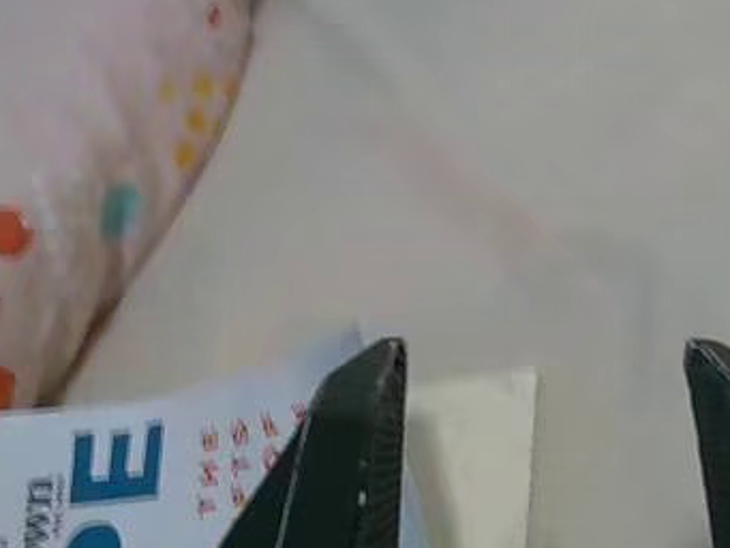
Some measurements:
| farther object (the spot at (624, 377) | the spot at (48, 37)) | the spot at (48, 37) |
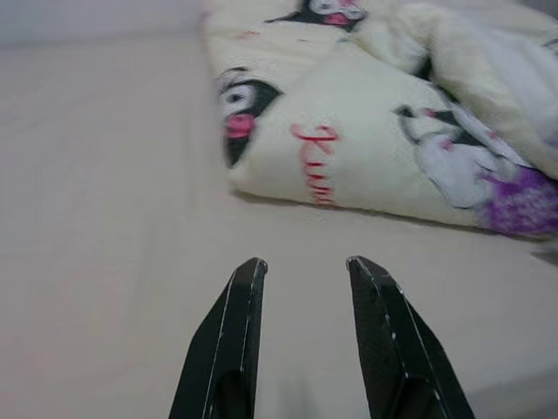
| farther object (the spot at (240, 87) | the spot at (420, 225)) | the spot at (240, 87) |
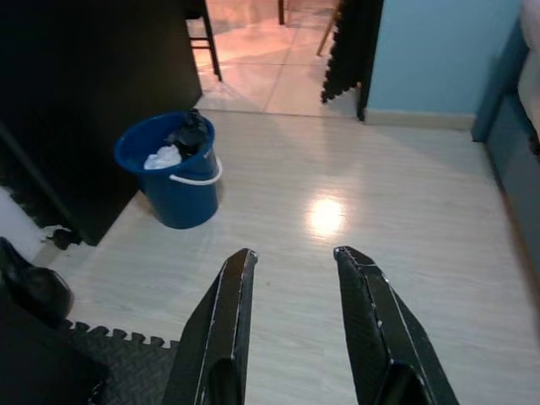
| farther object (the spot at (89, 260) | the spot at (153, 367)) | the spot at (89, 260) |
